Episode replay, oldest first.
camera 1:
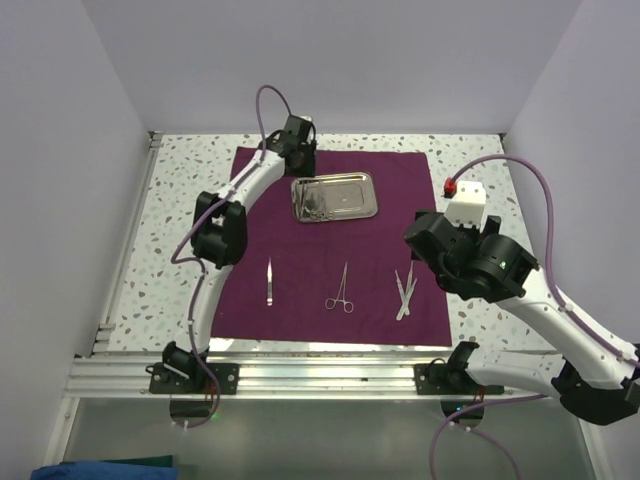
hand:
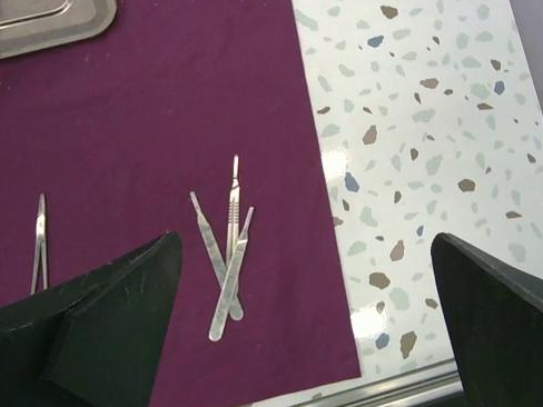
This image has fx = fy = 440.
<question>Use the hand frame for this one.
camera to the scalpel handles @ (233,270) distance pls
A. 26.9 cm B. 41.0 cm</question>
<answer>B</answer>
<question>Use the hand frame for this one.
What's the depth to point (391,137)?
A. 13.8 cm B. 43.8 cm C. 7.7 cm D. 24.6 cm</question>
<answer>B</answer>
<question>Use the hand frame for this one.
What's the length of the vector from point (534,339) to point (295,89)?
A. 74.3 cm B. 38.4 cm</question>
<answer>B</answer>
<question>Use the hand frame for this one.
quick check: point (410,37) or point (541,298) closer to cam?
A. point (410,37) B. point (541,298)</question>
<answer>B</answer>
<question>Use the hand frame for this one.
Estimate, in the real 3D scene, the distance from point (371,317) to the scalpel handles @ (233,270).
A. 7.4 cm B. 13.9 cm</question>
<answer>B</answer>
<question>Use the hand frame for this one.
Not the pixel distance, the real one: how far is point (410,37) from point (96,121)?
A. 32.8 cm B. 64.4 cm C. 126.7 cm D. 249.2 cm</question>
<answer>A</answer>
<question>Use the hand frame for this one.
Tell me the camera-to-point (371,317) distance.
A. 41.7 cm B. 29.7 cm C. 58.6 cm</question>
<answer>A</answer>
